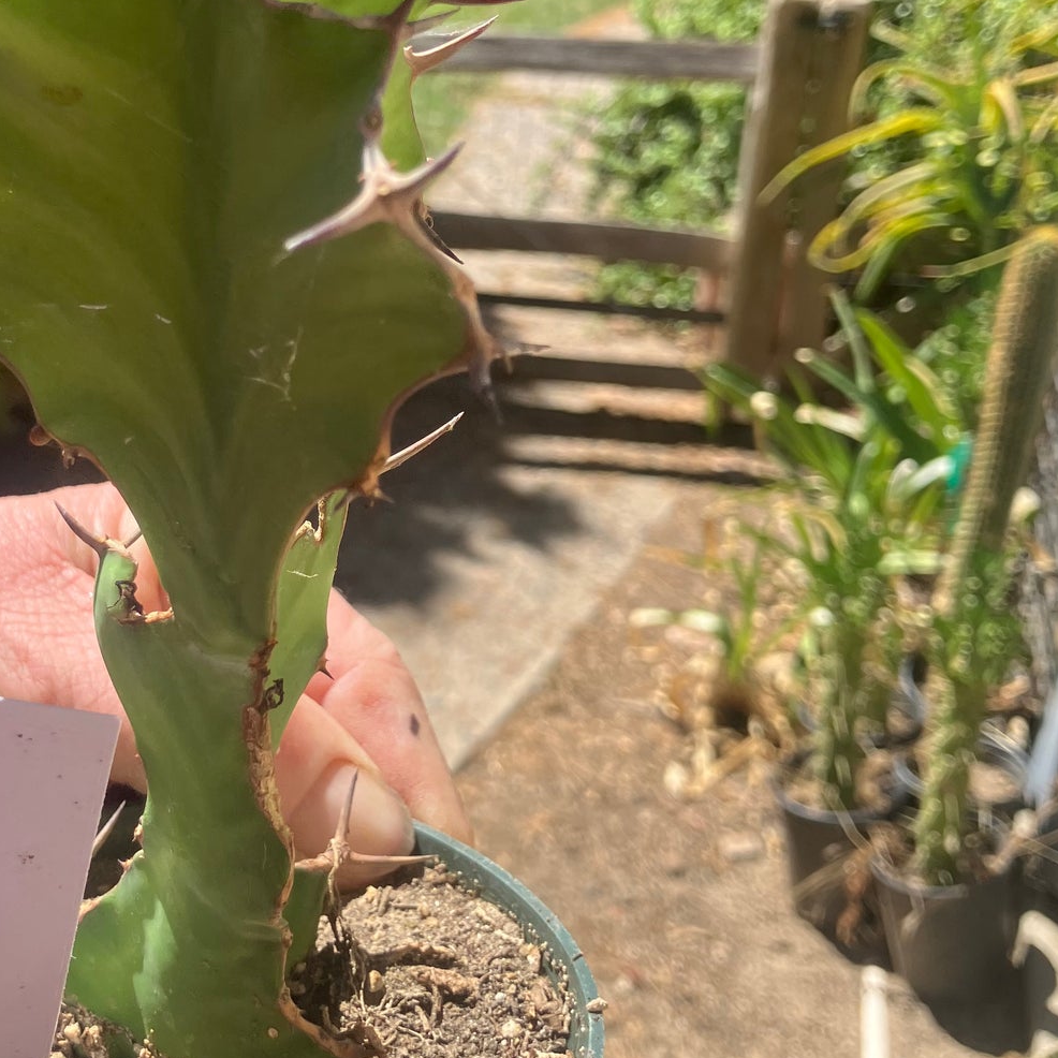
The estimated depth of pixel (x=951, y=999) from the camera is 7 ft.
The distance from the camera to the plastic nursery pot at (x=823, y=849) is 8 ft.
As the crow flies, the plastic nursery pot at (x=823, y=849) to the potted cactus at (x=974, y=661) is 1 ft.
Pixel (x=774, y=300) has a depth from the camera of 10 ft.
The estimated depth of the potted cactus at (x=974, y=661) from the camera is 7 ft.
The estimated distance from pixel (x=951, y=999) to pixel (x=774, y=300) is 4 ft.
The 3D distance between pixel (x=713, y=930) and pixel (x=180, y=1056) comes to 4 ft.
